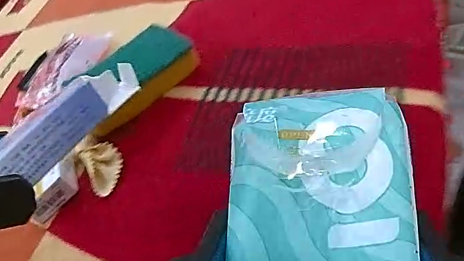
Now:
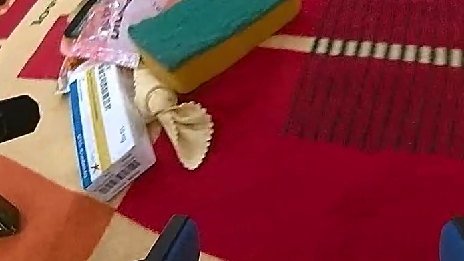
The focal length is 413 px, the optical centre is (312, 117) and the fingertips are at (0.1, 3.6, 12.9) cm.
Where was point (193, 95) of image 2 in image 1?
[108, 137]
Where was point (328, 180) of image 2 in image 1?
[201, 204]
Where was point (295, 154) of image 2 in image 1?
[180, 185]
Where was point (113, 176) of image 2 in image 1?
[44, 202]
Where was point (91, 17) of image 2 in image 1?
[38, 73]
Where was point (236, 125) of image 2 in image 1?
[139, 161]
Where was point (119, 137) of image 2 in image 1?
[50, 172]
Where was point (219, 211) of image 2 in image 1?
[121, 231]
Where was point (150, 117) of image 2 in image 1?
[75, 155]
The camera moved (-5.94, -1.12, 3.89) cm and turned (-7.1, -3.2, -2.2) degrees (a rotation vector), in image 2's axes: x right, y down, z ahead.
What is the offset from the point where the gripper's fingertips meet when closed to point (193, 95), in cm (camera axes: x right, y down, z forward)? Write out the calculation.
In image 1: (108, 137)
Lens distortion: too large to triangulate
Depth ≈ 25.0 cm
Right of the camera ≈ -7.4 cm
Down from the camera ≈ -1.4 cm
Offset = (right, down, depth) - fingertips = (-7.4, -1.4, 25.0) - (0.1, 3.6, 12.9) = (-7.5, -5.0, 12.1) cm
If I closed now, would that point be between the fingertips? no
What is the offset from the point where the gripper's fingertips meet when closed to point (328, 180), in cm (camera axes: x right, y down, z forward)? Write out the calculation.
In image 1: (201, 204)
Lens distortion: small
Without the rotation = (201, 204) rotated by (7.1, 3.2, 2.2) degrees = (225, 147)
Disparity in x = 225 - 328 = -103 px
Pixels from centre = 225 - 312 = -87 px
Depth = (focal length · move right - pixels from centre · move ahead) / disparity = (413 · (-5.94) - (-87) · 3.89) / (-103) = (-2453.22 - (-338.43)) / (-103) = -2114.79 / (-103) = 20.5 cm
Right of the camera = (x - centre x) · depth / focal length = (328 - 312) · 20.5 / 413 = 0.8 cm
Down from the camera = (y - centre y) · depth / focal length = (180 - 117) · 20.5 / 413 = 3.1 cm
Offset = (right, down, depth) - fingertips = (0.8, 3.1, 20.5) - (0.1, 3.6, 12.9) = (0.7, -0.5, 7.6) cm
If I closed now, would that point be between the fingertips? no
